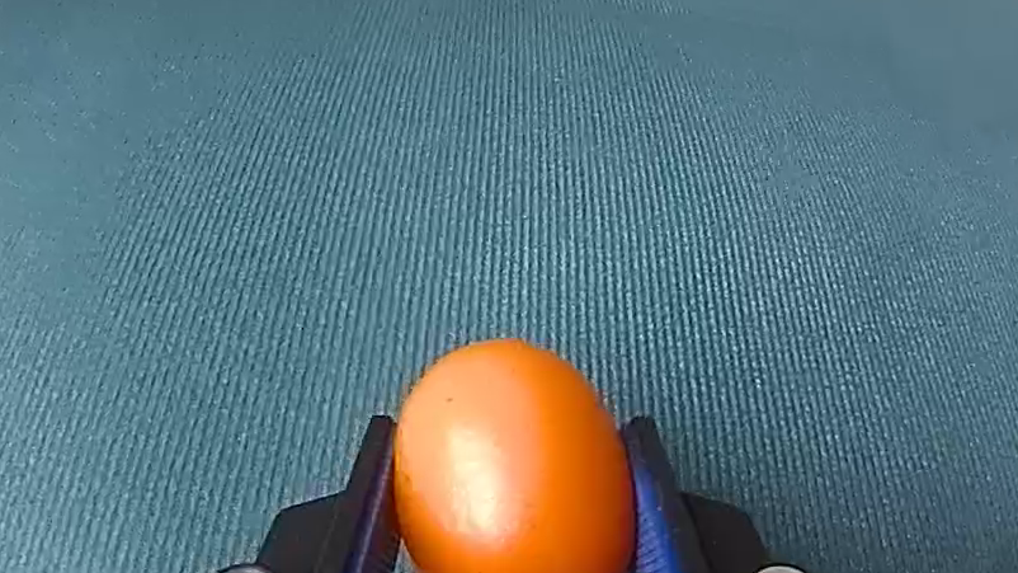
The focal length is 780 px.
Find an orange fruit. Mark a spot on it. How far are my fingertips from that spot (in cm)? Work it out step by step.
Where the fingertips would meet: pixel (504, 451), depth ~ 13.1 cm
Orange fruit: pixel (510, 459), depth ~ 9.9 cm
Forward = object depth - fingertip depth = 9.9 - 13.1 = -3.2 cm
Right of the fingertips ~ 0.1 cm
Down from the fingertips ~ -0.7 cm
Total distance = sqrt(forward**2 + right**2 + down**2) = sqrt((-3.2)**2 + 0.1**2 + (-0.7)**2) = 3.3 cm
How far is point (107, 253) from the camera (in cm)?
17.8
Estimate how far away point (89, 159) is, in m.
0.200
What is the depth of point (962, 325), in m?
0.190
